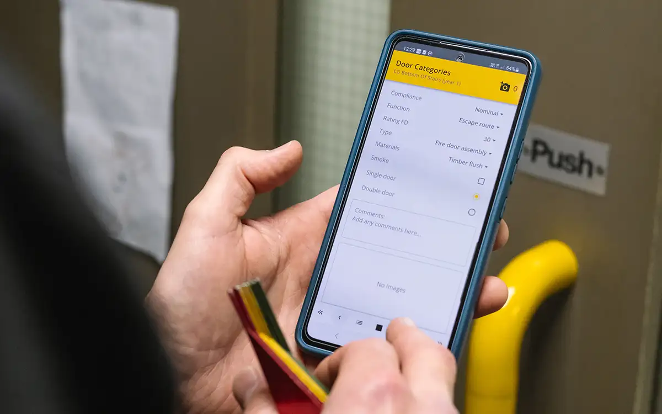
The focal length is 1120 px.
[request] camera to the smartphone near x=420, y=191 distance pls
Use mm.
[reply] Approx. 552 mm.
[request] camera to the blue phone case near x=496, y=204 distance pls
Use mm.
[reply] Approx. 536 mm.
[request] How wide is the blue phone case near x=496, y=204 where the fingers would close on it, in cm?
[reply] Approx. 7.7 cm.
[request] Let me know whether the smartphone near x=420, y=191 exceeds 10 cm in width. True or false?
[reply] False.
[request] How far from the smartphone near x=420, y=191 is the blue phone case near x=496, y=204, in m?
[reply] Approx. 0.039 m.
